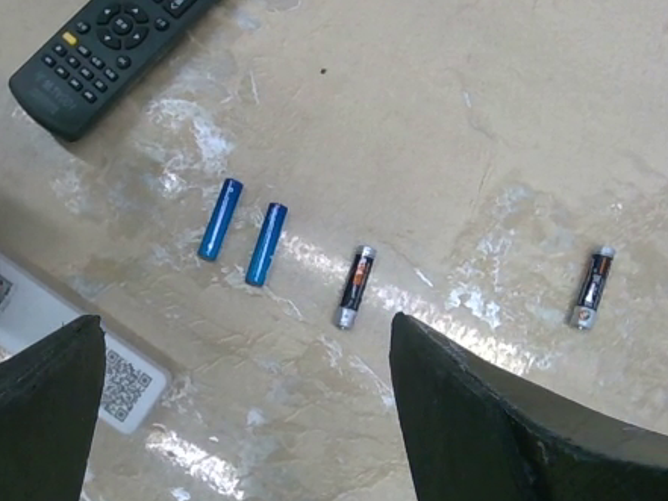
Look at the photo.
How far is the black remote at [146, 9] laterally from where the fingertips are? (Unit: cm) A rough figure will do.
Left by 5 centimetres.
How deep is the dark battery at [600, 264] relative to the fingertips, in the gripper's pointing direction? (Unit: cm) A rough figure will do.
11 centimetres.
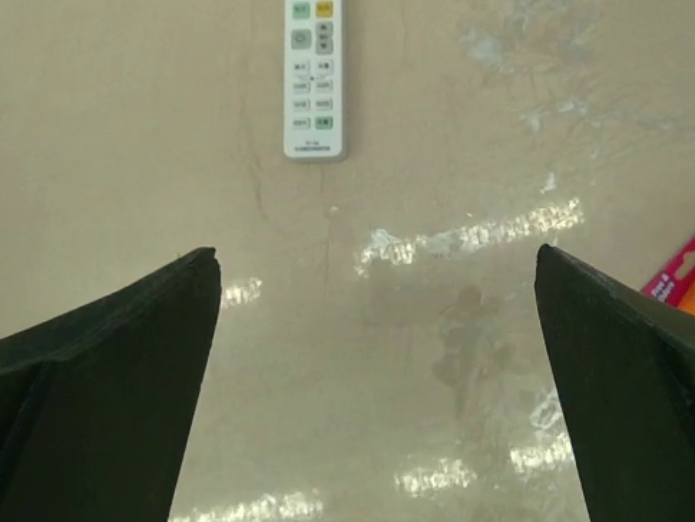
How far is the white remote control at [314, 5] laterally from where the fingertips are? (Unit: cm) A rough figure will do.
Left by 4 centimetres.
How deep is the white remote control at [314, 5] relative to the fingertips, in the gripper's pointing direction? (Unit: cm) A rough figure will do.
22 centimetres.
